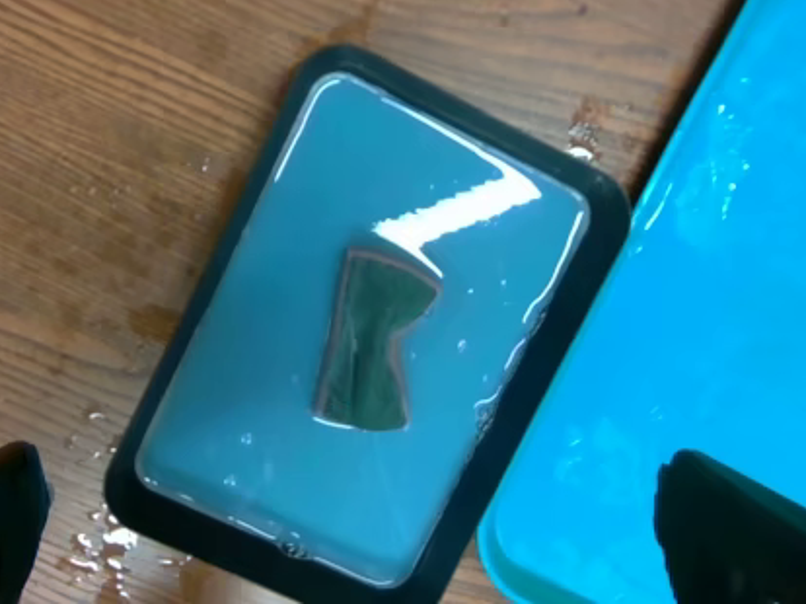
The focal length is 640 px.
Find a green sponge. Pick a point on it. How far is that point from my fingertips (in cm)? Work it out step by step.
Where the fingertips would meet: at (346, 479), depth ≈ 9.5 cm
Green sponge: at (386, 289), depth ≈ 35.1 cm
Ahead = object depth − fingertip depth = 35.1 − 9.5 = 25.6 cm
Right of the fingertips ≈ 1.9 cm
Down from the fingertips ≈ -1.5 cm
Distance = √(ahead² + right² + down²) = √(25.6² + 1.9² + (-1.5)²) = 25.7 cm
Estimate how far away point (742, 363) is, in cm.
37.0
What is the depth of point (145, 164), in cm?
34.7
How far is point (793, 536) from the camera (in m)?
0.07
